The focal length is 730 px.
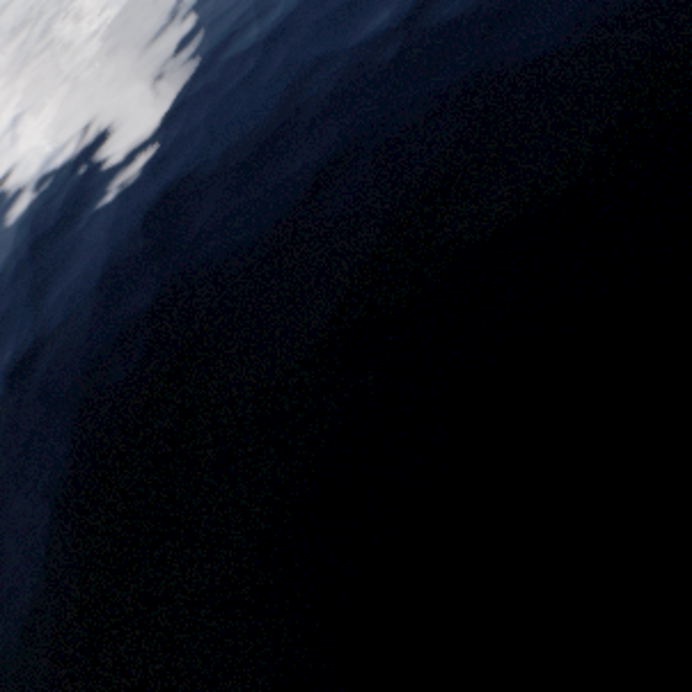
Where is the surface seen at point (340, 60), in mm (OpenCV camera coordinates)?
(-328, -10992, 27256)

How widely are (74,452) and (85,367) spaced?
3576 mm

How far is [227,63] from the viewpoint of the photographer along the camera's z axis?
33034 mm

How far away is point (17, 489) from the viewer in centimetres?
2310

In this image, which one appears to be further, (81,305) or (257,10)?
(257,10)

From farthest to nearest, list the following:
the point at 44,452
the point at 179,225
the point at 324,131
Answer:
1. the point at 179,225
2. the point at 324,131
3. the point at 44,452

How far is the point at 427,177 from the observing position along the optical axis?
814 inches

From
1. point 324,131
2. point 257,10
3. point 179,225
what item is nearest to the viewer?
point 324,131

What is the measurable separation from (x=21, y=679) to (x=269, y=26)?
90.8ft

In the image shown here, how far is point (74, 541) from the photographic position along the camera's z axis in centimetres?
2014

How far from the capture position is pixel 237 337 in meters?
21.4

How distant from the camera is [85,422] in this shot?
23.0 m

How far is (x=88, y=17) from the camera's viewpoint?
52.9 metres

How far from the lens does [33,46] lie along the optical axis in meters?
57.6

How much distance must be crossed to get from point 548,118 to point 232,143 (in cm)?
1346

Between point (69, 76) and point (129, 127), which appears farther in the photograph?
point (69, 76)

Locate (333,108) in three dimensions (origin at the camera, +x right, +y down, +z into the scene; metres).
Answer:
(-0.56, -8.56, 25.58)

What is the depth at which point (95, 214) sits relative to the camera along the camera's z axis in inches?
1250

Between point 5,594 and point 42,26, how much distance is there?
55.7 m

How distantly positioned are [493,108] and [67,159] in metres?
25.8

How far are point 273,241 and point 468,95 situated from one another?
7.38m

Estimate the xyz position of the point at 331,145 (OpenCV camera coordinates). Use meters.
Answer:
(-0.61, -6.87, 24.31)

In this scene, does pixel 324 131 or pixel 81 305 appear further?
pixel 81 305
